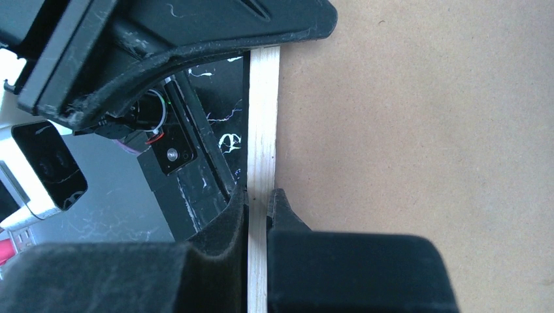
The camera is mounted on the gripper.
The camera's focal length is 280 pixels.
The depth of point (75, 81) is 92 mm.
Point (400, 152) has a depth from the camera of 173 mm.
The direct distance between point (264, 214) and point (123, 60) works out to 77 mm.
In camera coordinates, point (537, 227) has a depth of 195 mm.
The Euclidean distance from point (400, 152) to point (75, 81) measures 165 mm.
Between point (125, 30) and point (423, 98), the distance is 159 mm.
For point (423, 98) versus point (264, 214), the deeper object is point (423, 98).
